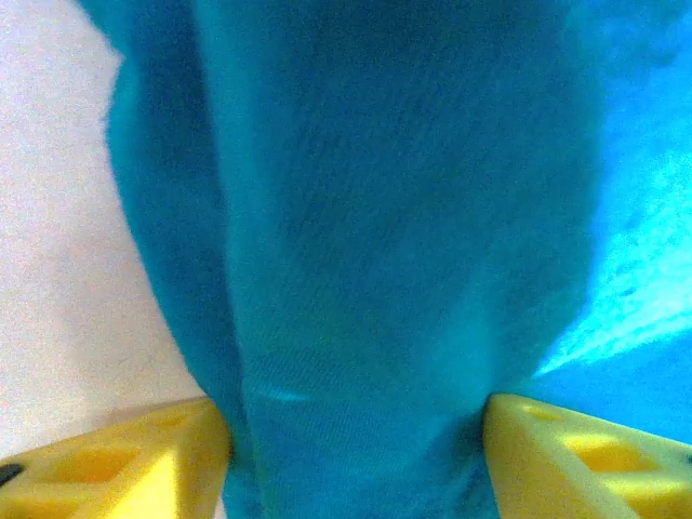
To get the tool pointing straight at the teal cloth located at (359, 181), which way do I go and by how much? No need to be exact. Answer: The offset is 0.00 meters right and 0.05 meters up.
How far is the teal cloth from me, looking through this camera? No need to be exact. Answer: Its depth is about 0.07 meters.
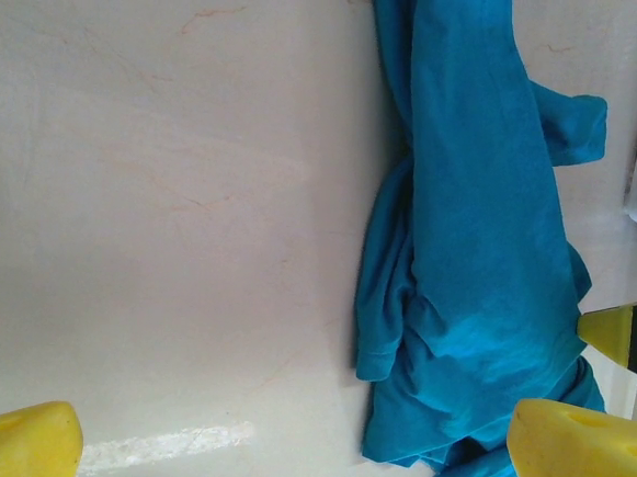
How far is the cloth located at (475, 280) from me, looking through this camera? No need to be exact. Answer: Its depth is about 0.22 meters.
